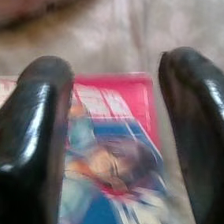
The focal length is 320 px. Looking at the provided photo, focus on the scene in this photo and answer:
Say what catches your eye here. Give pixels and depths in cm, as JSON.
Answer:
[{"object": "book", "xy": [96, 154], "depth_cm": 24.5}]

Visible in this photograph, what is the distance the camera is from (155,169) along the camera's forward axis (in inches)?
9.25

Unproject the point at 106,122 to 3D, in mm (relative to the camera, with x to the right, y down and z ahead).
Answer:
(-5, 8, 263)

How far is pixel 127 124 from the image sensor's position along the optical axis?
0.261m

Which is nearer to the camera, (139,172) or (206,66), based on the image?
(206,66)

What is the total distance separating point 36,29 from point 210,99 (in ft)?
1.036

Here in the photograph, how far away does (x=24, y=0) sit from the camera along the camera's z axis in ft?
1.122

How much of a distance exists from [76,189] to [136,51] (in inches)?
6.31

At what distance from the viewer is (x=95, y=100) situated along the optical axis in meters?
0.279

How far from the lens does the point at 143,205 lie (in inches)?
8.68

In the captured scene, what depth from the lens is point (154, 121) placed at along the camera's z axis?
263 millimetres

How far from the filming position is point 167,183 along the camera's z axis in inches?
9.26

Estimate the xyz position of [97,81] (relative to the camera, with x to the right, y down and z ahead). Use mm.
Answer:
(-14, -29, 293)

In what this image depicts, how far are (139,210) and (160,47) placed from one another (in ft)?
0.579

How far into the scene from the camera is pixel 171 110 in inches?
3.92

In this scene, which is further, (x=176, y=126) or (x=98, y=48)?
(x=98, y=48)

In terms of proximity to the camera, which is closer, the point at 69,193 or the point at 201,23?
the point at 69,193
